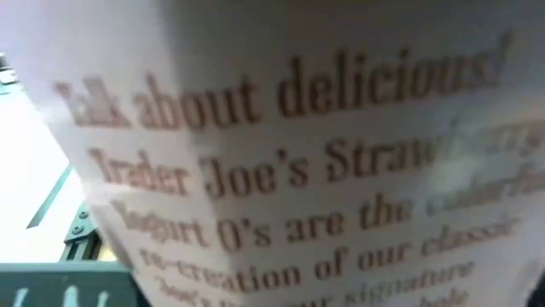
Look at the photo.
depth at point column 69, row 251 ... 26.9 cm
point column 16, row 258 depth (from camera) ... 26.9 cm
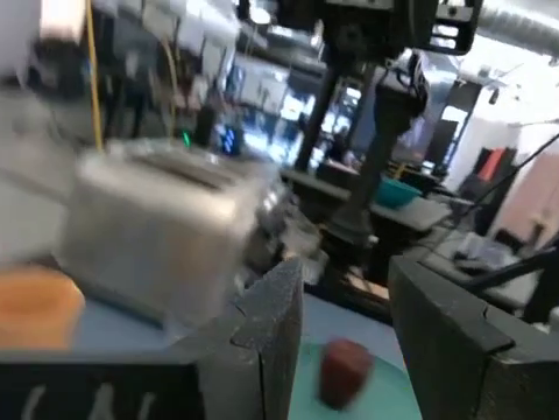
depth at point column 383, row 308 ... 75.8 cm
point column 379, row 105 depth (from camera) ... 66.5 cm
